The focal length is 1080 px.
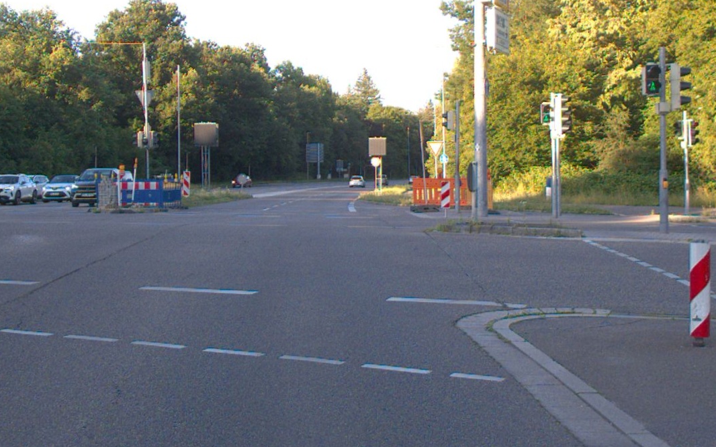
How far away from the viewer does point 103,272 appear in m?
14.9

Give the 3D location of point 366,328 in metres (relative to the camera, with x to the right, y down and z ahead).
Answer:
(0.07, 0.90, 9.89)

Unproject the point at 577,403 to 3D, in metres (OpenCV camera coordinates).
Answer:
(1.42, 1.10, 7.15)

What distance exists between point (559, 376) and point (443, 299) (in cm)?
400

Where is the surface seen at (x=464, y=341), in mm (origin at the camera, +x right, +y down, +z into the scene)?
(882, 936, 9147)

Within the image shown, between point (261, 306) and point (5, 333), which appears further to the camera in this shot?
point (261, 306)

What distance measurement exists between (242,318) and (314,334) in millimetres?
1315

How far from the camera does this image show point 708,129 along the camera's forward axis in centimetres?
4584

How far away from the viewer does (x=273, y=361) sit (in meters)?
8.35

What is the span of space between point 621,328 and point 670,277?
4188 millimetres

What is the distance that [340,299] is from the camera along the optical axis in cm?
1186

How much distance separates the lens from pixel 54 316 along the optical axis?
1073 centimetres

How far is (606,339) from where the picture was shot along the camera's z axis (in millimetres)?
9387

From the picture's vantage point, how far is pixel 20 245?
19315mm

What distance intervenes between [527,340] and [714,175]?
39176mm

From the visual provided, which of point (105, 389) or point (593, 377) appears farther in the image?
point (593, 377)

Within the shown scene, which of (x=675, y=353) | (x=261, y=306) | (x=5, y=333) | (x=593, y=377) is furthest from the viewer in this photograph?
(x=261, y=306)

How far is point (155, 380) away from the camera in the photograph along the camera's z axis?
7.57 m

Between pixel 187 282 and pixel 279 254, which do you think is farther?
pixel 279 254

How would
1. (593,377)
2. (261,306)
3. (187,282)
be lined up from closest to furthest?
(593,377), (261,306), (187,282)

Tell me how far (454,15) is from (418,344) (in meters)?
72.2

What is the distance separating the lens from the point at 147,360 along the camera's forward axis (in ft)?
27.4

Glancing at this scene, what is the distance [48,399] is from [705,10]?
157 ft
